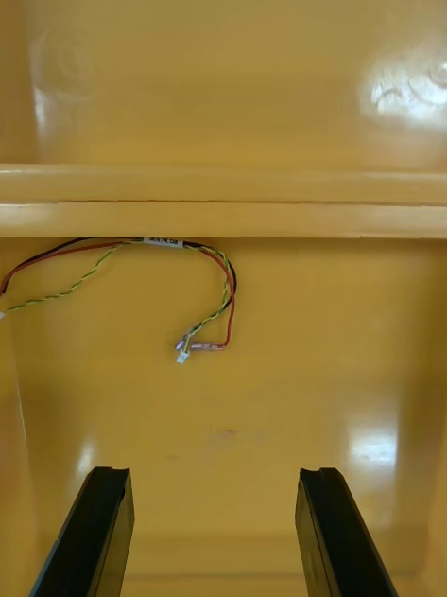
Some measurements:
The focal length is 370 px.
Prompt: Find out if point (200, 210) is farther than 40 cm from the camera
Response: No.

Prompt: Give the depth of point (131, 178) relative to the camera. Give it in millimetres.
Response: Approx. 154 mm.

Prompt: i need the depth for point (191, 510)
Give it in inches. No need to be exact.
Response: Approx. 11 in.

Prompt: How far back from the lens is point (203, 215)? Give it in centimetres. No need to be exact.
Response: Approx. 16 cm.

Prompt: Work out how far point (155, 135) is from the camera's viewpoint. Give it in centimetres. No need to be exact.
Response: Approx. 21 cm.

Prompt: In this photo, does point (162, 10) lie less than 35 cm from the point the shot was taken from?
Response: Yes.

